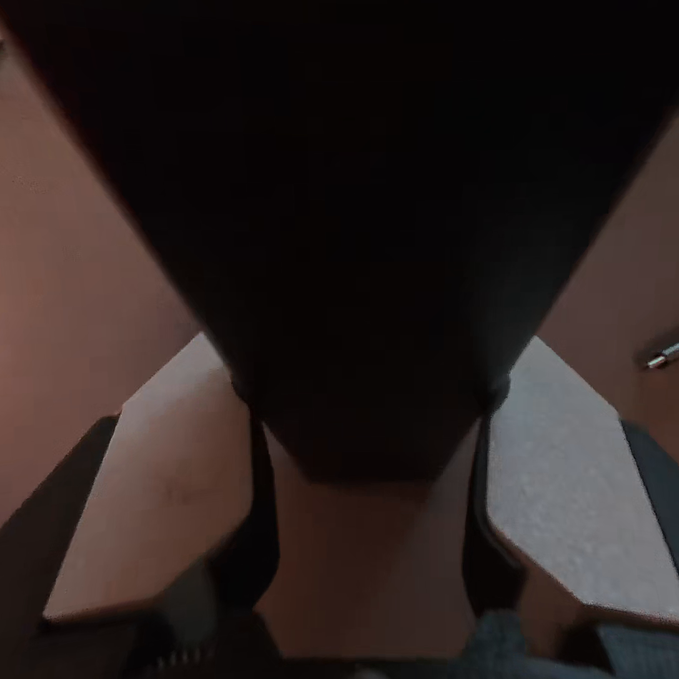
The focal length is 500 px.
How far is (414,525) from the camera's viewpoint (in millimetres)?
168

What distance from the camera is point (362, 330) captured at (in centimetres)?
7.4

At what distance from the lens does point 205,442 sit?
8.7 cm

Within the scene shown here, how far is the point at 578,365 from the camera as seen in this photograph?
180 millimetres

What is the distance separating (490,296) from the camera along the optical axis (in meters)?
0.066

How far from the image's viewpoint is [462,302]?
0.222ft

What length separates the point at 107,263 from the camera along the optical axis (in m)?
0.204

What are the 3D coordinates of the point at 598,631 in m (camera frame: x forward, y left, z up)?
(0.057, -0.031, -0.035)

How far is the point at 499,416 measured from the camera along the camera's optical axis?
0.291 feet

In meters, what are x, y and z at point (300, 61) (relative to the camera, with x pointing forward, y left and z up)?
(0.040, 0.003, 0.022)

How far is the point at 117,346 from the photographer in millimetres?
194

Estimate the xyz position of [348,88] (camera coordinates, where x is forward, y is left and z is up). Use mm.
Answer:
(42, -1, 20)
